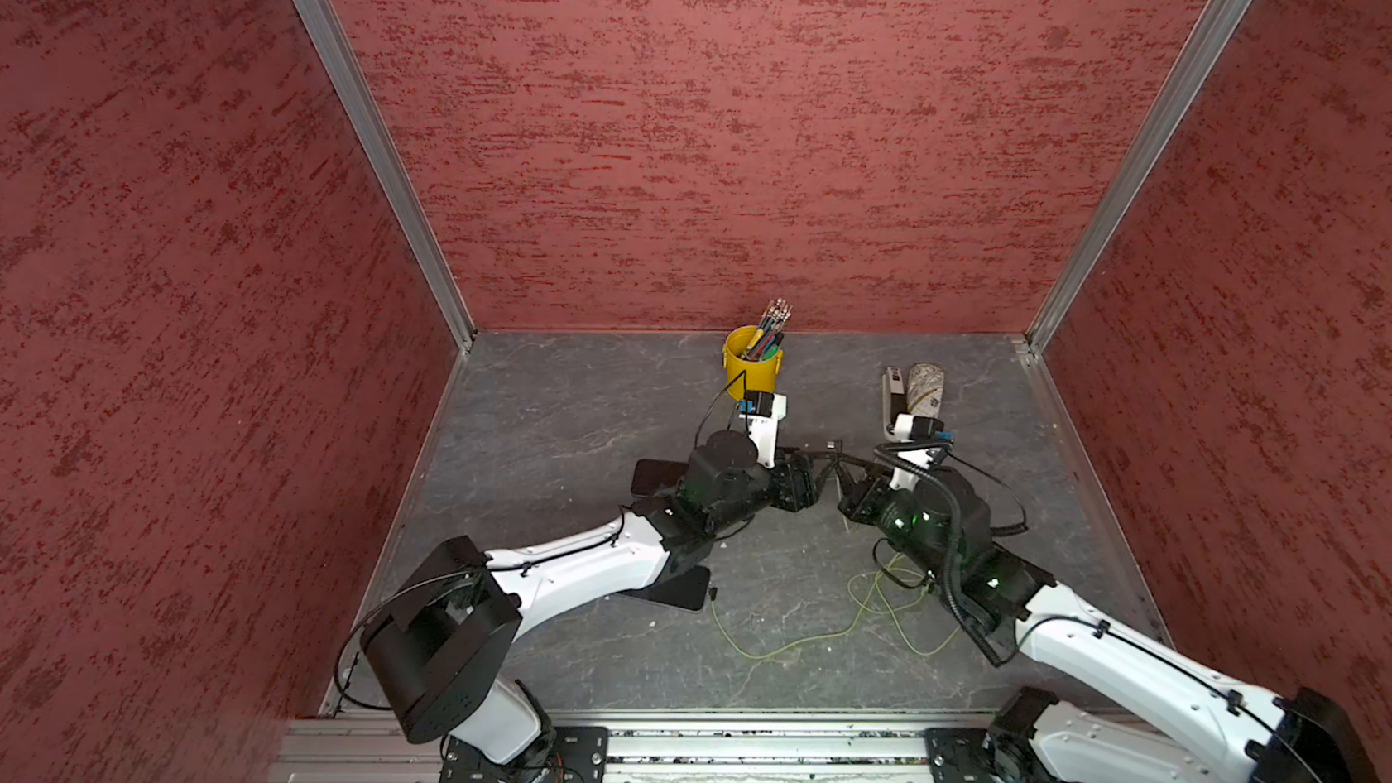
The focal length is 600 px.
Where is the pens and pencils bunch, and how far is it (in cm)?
(765, 342), 105.1 cm
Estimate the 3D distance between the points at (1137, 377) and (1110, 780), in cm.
66.2
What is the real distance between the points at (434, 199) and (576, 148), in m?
0.282
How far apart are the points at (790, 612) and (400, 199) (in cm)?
91.5
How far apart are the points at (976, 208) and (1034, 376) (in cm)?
38.5
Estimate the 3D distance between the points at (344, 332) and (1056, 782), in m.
1.074
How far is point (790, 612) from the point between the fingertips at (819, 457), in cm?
25.2
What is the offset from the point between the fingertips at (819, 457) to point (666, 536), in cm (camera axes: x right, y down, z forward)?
-18.5, 5.9, -19.3
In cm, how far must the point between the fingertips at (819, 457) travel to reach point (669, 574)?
27.5
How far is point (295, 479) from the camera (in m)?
0.780
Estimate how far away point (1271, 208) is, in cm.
74.5
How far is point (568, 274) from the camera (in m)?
1.159
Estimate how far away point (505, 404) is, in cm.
112.5
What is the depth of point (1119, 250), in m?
1.035
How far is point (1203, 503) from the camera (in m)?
0.841
